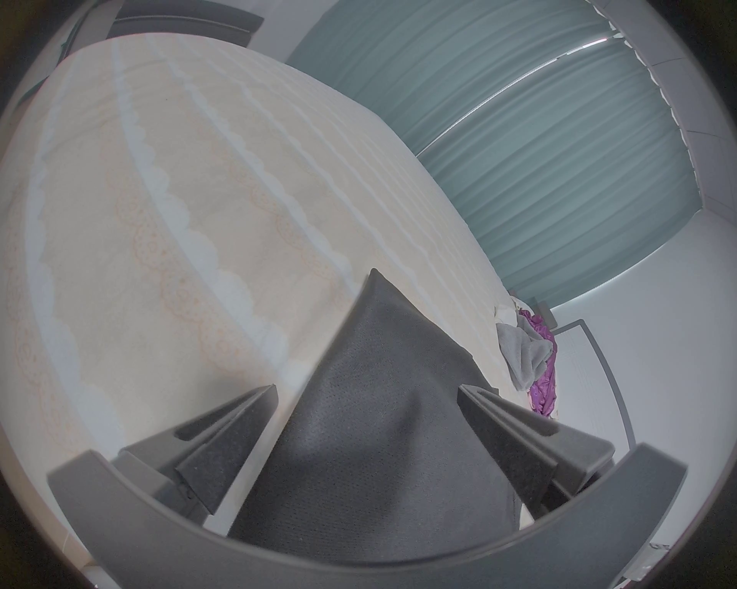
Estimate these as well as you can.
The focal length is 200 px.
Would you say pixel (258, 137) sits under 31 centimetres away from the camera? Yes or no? Yes
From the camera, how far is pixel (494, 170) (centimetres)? 110.6 centimetres.
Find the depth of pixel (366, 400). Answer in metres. 0.095 metres or so.
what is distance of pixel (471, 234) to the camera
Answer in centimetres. About 101.6 centimetres from the camera.
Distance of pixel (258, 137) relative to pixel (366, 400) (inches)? Best guess: 9.0 inches.
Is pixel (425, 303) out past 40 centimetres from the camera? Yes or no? No
